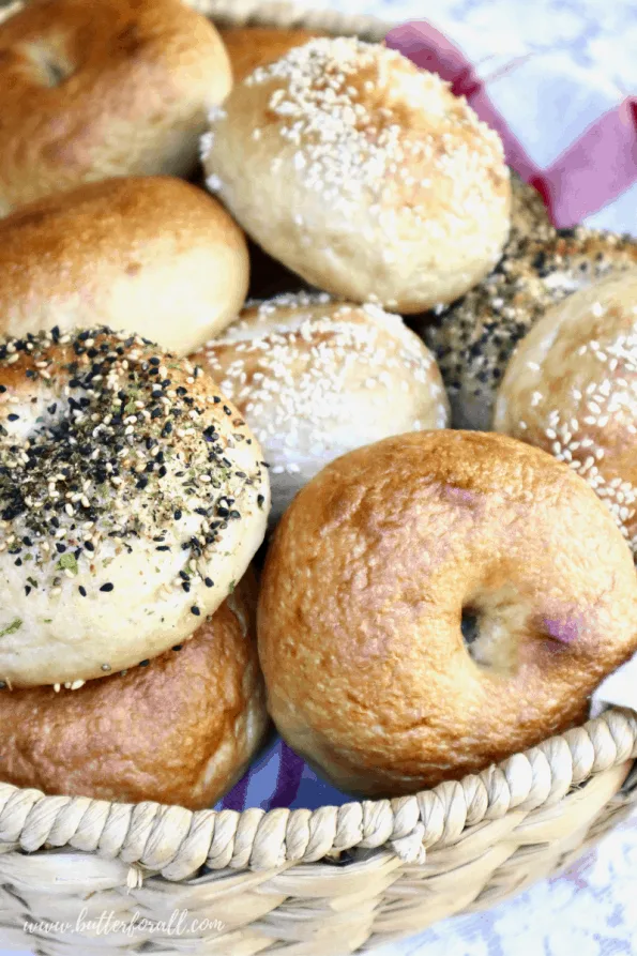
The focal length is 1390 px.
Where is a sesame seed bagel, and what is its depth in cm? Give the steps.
Pixel: (361, 175)
Opposite edges: (228, 97), (500, 252)
Apparent size = √((500 - 228)² + (252 - 97)²) = 313 px
Actual size ≈ 9.5 cm
Depth = focal length · actual size / apparent size = 1390 · 9.5 / 313 = 42.2 cm
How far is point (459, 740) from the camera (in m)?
0.34
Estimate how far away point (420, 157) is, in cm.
41.8
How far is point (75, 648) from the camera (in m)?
0.34
